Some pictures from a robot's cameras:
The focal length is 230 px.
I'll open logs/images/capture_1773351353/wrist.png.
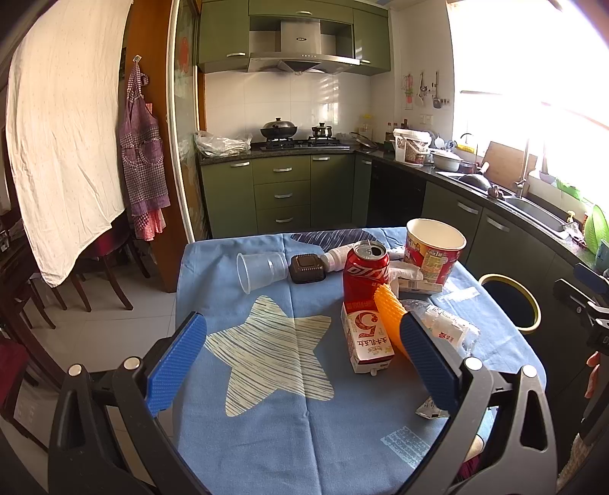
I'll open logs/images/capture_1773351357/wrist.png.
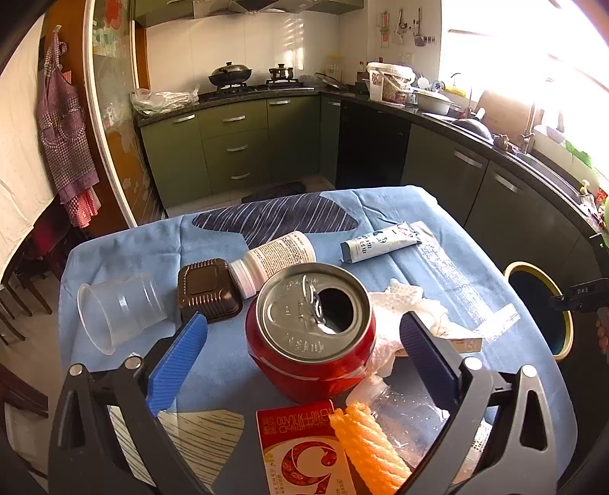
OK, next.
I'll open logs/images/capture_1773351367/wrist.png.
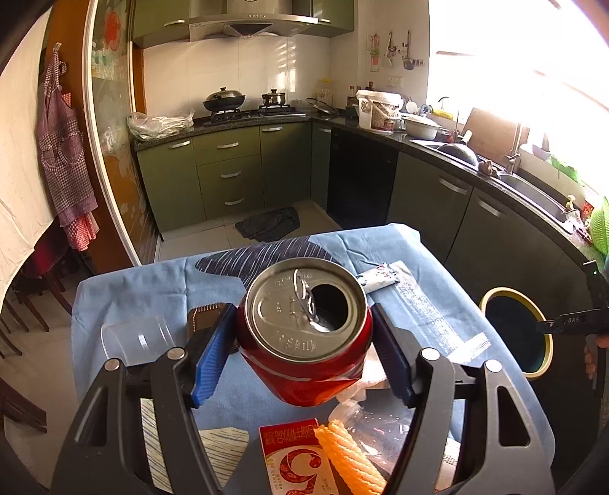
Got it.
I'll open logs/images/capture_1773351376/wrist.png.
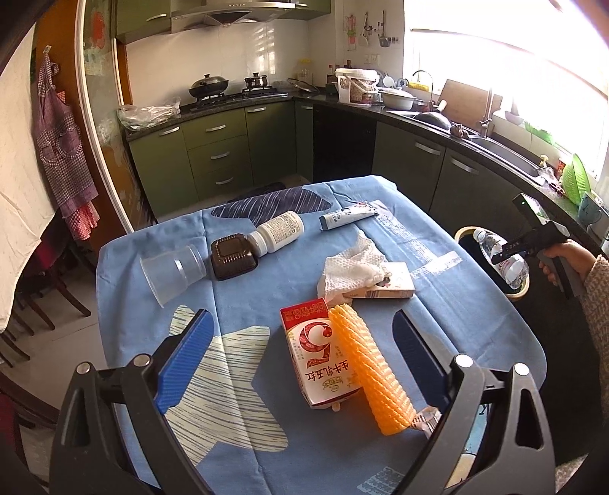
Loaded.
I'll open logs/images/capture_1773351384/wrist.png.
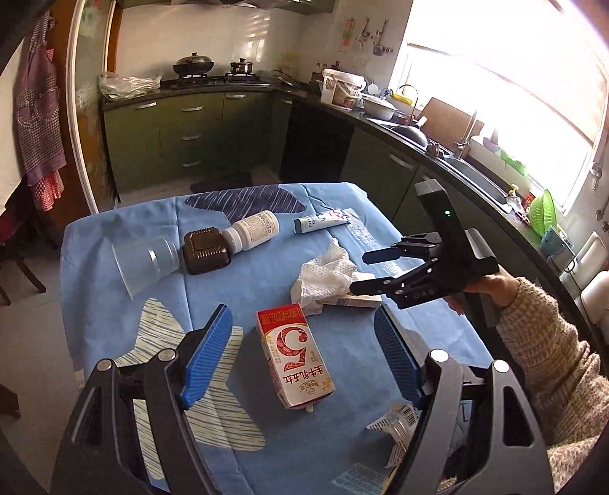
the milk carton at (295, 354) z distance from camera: 22.7 cm
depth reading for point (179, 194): 156.7 cm
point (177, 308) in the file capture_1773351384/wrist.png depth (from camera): 26.6 cm
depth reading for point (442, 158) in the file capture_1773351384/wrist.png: 79.7 cm
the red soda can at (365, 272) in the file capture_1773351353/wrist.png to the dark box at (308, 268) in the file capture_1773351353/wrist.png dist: 14.5 cm
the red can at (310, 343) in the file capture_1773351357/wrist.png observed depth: 9.4 cm
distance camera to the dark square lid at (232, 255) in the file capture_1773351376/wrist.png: 32.9 cm
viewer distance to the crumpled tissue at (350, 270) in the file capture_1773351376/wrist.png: 28.3 cm
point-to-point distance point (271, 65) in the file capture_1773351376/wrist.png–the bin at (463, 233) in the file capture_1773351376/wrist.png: 218.8 cm
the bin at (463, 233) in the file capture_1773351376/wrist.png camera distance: 47.3 cm
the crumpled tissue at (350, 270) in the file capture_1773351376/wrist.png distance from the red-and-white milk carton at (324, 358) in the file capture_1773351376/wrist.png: 11.4 cm
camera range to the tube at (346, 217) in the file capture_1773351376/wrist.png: 40.2 cm
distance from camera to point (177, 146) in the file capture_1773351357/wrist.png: 128.9 cm
